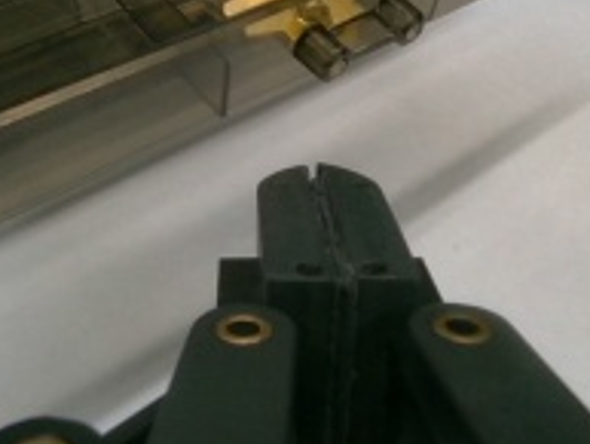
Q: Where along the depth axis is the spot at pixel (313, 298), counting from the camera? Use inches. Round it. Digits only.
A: 3
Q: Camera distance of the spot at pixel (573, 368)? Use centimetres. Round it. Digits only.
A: 20
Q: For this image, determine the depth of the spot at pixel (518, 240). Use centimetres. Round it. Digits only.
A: 23
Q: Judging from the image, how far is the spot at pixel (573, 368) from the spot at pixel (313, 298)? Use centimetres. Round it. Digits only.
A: 15
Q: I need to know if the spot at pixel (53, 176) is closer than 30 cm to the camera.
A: Yes.
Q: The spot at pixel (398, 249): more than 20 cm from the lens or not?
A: No.
